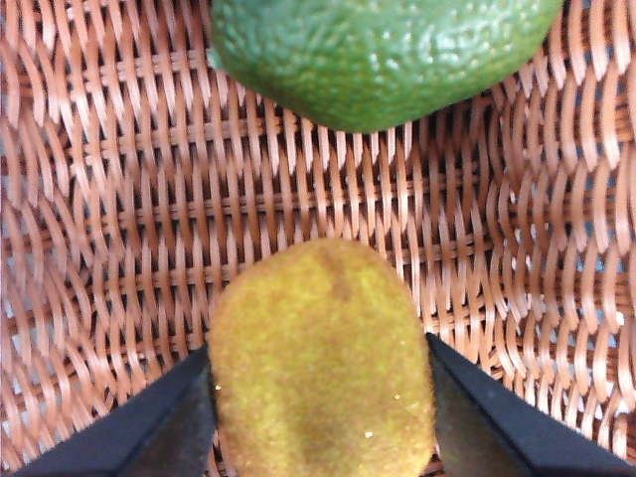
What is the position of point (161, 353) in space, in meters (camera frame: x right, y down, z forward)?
(-0.055, 0.038, 0.152)

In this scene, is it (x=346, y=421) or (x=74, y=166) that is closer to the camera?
(x=346, y=421)

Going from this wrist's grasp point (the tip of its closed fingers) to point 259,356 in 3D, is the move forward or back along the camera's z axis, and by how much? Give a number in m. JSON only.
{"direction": "back", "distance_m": 0.022}

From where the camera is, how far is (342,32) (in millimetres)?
93

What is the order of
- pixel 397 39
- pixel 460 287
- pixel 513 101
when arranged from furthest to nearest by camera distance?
pixel 460 287, pixel 513 101, pixel 397 39

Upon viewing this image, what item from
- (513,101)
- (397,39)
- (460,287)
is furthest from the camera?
(460,287)

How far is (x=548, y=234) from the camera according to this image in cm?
12.2

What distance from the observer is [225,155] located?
145mm

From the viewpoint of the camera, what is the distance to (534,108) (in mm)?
120

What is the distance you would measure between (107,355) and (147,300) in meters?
0.024

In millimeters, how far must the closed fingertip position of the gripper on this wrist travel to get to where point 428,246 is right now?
49

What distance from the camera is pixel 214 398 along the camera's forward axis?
10.6 centimetres

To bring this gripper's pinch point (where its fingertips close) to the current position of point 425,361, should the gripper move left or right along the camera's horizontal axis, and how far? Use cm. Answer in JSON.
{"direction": "right", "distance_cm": 2.2}

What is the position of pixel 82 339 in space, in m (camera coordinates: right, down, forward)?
(-0.079, 0.033, 0.147)

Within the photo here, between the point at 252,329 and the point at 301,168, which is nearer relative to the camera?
the point at 252,329

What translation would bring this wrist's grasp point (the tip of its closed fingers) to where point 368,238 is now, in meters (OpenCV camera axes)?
(0.013, -0.030, 0.025)

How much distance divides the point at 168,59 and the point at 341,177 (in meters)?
0.065

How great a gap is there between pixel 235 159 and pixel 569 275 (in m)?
0.102

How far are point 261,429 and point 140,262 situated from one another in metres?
0.076

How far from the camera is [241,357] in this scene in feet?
0.331

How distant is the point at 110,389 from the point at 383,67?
13.4cm

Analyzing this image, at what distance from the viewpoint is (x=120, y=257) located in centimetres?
14.8

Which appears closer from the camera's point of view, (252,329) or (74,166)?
(252,329)

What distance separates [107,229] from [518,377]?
0.139 metres

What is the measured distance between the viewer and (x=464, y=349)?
15.2 cm

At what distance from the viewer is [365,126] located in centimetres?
11.5

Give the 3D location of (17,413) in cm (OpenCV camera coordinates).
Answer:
(-8.8, 5.0, 12.9)
